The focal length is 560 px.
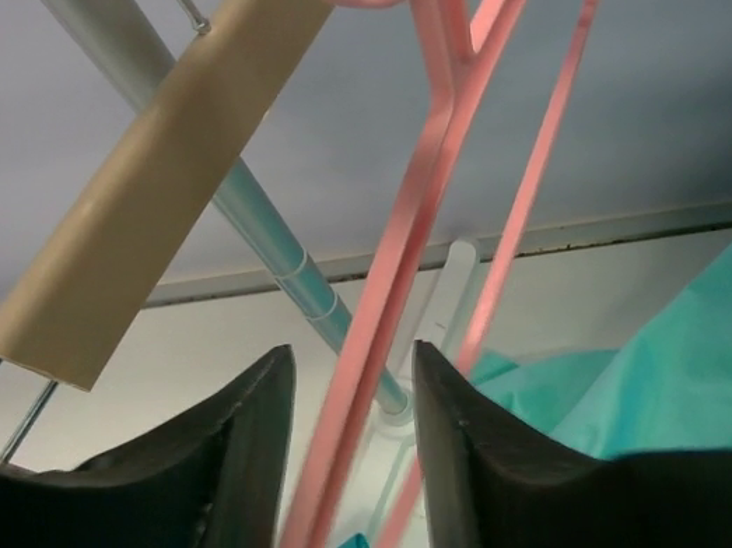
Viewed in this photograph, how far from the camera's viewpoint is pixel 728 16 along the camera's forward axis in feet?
1.209

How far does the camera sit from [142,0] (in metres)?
0.365

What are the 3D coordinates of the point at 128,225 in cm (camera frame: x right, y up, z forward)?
(-5.6, 1.1, 13.2)

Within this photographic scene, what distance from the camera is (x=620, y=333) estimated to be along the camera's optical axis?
50.3 cm

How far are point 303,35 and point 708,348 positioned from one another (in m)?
0.355

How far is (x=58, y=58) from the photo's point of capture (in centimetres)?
40.3

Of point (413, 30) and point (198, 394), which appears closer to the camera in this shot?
point (413, 30)

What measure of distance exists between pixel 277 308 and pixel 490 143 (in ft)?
0.968

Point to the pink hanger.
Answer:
(403, 243)

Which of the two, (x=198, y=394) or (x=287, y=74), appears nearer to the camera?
(x=287, y=74)

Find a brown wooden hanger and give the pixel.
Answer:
(130,196)

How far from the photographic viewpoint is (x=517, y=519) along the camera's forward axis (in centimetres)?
4.9

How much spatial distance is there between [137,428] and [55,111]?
1.100 ft

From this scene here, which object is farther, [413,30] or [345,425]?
[413,30]

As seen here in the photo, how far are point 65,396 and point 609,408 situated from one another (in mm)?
590

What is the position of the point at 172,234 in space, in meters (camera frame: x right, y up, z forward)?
(-0.050, 0.010, 0.142)

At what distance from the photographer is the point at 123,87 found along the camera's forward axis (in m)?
0.159

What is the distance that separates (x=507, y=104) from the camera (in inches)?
17.20

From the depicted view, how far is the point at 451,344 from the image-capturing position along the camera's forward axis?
0.534 metres
